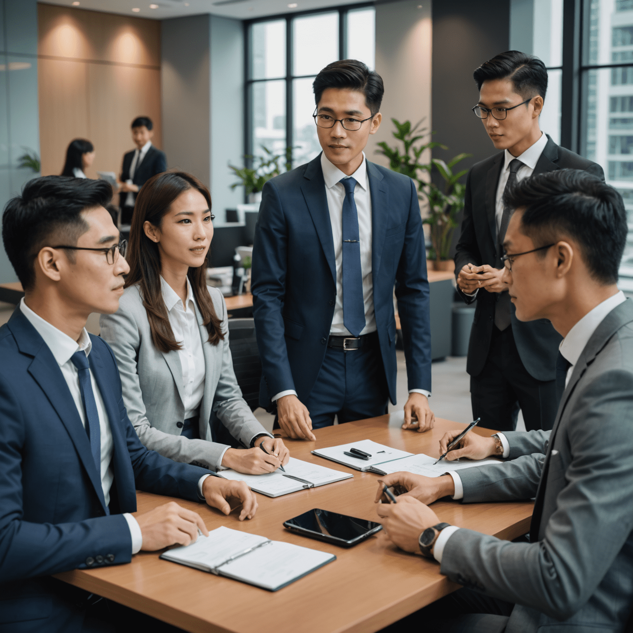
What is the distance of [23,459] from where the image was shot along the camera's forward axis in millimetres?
1442

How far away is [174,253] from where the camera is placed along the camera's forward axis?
230cm

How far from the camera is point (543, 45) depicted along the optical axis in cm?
822

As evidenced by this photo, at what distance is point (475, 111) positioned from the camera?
2953 mm

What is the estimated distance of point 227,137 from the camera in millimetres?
12391

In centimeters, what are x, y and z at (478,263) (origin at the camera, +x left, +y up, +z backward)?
(-67, 22, -299)

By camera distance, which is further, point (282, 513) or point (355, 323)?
point (355, 323)

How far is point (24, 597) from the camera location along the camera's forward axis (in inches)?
55.7

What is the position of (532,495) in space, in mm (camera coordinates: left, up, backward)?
(-536, -445, -1800)

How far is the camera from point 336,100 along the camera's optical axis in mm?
2438

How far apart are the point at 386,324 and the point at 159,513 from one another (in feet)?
4.16

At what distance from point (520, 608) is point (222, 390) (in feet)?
4.12

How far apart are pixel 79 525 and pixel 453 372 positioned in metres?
5.62

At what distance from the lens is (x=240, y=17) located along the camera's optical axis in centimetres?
1218

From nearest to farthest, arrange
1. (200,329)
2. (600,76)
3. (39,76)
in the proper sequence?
(200,329), (600,76), (39,76)

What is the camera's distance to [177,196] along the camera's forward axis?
2305 millimetres

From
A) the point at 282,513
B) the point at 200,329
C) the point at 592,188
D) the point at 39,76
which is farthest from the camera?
the point at 39,76

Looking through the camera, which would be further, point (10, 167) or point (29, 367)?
point (10, 167)

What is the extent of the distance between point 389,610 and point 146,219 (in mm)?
1502

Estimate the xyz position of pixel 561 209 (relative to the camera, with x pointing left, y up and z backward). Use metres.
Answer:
(-0.48, 0.21, -1.42)

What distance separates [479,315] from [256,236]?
0.95 meters

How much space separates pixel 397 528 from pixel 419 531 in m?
0.05

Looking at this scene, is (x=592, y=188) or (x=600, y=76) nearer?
(x=592, y=188)
